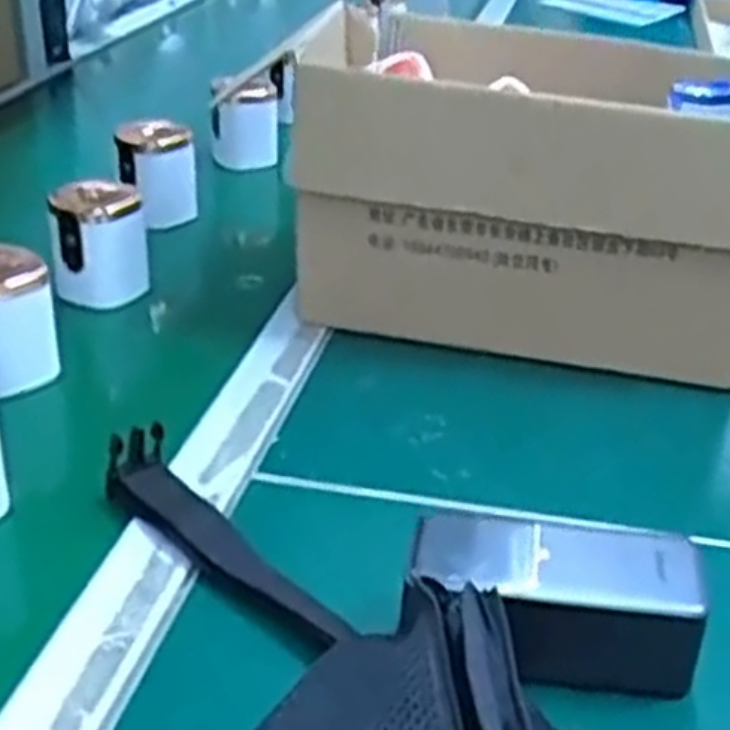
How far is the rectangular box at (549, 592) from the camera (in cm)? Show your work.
Edges: (409, 568), (707, 598)
True span ≈ 13.3 cm
Span in the image = sqrt((707 - 409)^2 + (598 - 568)^2) = 300 px
Focal length ≈ 1090 px
Distance = focal length * true span / span in the image = 1090 * 13.3 / 300 = 48.3 cm
